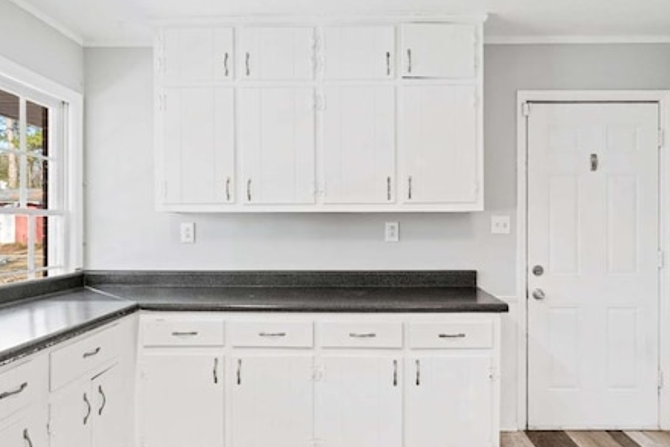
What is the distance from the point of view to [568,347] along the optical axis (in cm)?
322

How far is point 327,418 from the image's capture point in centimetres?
258

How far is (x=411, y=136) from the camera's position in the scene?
2928 mm

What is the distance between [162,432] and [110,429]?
29cm

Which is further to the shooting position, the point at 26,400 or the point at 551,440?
the point at 551,440

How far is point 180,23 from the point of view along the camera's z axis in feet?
9.89

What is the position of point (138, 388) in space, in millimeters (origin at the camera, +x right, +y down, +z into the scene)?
(-957, 804, 2641)

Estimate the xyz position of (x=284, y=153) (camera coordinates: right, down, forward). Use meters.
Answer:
(-0.27, -0.38, 2.98)

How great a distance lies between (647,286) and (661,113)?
3.42ft

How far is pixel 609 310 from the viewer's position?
322cm

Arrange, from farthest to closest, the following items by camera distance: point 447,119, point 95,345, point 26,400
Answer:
point 447,119 → point 95,345 → point 26,400

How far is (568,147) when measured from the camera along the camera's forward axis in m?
3.25

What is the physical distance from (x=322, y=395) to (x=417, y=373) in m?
0.47

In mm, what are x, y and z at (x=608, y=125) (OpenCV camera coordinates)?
(1650, -588, 3245)

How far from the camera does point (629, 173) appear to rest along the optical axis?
3231 mm

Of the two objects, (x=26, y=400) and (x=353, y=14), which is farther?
(x=353, y=14)

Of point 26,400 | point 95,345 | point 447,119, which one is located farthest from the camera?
point 447,119

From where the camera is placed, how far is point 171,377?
2.63m

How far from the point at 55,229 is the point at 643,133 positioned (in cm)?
357

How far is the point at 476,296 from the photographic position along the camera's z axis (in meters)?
2.85

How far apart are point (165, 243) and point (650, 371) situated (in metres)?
3.05

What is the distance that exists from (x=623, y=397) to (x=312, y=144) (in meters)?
2.40

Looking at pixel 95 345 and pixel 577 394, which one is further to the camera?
pixel 577 394
